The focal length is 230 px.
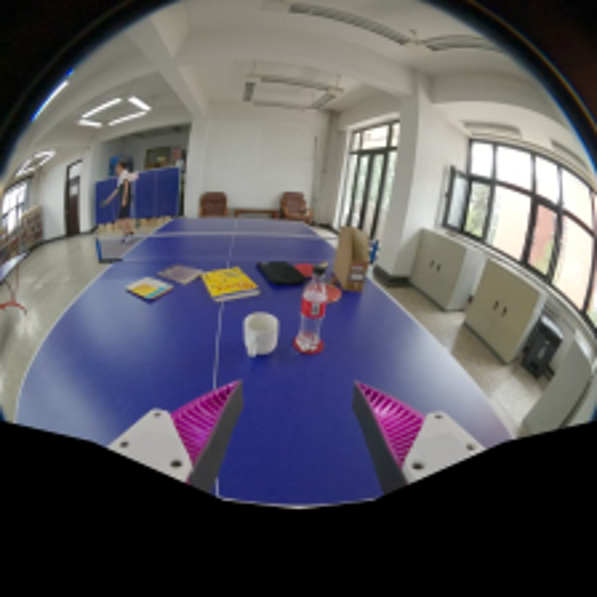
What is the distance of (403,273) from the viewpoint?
132.64 inches

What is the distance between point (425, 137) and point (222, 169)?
199.60 inches

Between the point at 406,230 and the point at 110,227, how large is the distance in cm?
727.5

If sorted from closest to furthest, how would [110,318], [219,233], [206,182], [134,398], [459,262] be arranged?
[134,398], [110,318], [219,233], [459,262], [206,182]

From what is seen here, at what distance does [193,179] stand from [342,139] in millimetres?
4177

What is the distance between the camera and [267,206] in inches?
245.91

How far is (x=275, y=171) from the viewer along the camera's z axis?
579.1 cm

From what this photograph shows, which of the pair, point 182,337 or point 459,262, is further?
point 459,262

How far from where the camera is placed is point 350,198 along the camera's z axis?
5.60m

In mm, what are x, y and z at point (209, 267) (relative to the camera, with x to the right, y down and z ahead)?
(-453, -151, 1112)

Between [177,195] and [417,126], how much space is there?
5.66 m

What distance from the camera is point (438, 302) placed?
9.212 ft

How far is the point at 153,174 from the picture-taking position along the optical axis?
4621 mm

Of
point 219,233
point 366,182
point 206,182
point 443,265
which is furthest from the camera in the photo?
point 206,182

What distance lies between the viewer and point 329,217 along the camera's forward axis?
6501 millimetres

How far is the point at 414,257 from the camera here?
3.27m

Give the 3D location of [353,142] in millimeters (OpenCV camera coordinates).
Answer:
(1459, -4179, 5137)

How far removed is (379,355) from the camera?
66.1cm

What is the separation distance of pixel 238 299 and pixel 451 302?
9.393ft

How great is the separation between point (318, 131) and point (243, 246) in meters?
5.99

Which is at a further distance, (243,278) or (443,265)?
(443,265)

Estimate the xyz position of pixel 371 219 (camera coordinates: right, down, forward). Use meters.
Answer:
(1.606, -1.717, 4.776)

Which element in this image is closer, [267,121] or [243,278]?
[243,278]
